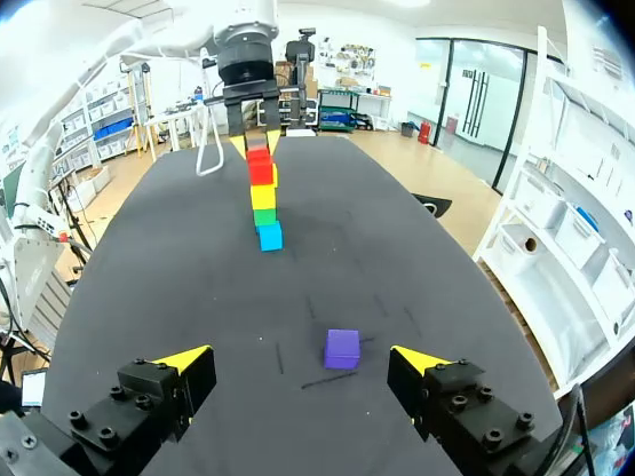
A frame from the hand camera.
**Question:** Checking: how far is the purple cube seen at 342,349 from my camera right now, in inches? Tell me briefly.
**Answer:** Roughly 8.2 inches.

**Question:** I'm wondering whether the purple cube seen at 342,349 is less wide than 2 inches. Write 1 for yes and 0 for no.
**Answer:** 1

**Question:** Find the distance between the purple cube seen at 342,349 and the tower seen at 266,200. Answer in inches. Tell me briefly.
**Answer:** Looks like 8.2 inches.

